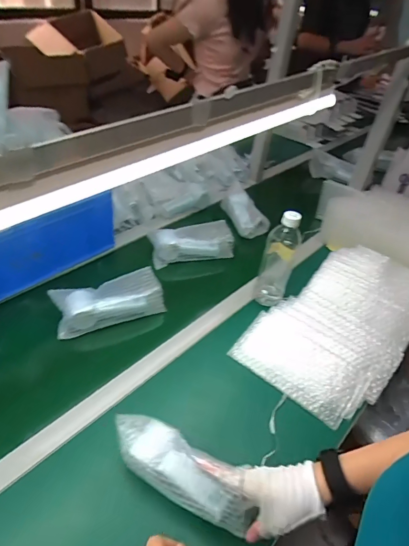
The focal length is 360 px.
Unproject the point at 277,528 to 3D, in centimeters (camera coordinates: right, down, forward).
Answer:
(8.2, 28.7, 40.2)

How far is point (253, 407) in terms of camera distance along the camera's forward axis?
24.38 inches

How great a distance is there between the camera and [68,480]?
1.690ft

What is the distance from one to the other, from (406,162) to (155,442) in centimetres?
106.3

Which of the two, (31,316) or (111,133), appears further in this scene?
(31,316)

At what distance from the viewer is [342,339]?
698mm

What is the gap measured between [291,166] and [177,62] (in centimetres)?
61.0

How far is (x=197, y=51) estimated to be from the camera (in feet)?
4.409

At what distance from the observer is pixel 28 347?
2.763 ft

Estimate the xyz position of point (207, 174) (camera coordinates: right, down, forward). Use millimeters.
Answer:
(7, -305, 1120)

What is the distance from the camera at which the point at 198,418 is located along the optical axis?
1.945 feet

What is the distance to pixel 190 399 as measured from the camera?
0.613m

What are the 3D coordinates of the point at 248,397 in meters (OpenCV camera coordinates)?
(0.077, 0.218, 0.632)

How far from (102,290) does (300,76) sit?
50.1 cm

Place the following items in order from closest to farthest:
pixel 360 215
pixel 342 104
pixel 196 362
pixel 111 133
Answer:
pixel 111 133 → pixel 196 362 → pixel 360 215 → pixel 342 104

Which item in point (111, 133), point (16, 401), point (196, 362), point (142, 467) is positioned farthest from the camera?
point (16, 401)

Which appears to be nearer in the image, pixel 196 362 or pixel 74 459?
pixel 74 459

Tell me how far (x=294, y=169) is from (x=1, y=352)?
124.0cm

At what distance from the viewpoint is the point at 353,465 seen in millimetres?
404

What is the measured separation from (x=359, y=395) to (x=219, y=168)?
2.582ft

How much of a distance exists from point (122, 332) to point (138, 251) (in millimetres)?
245

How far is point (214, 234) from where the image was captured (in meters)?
0.904
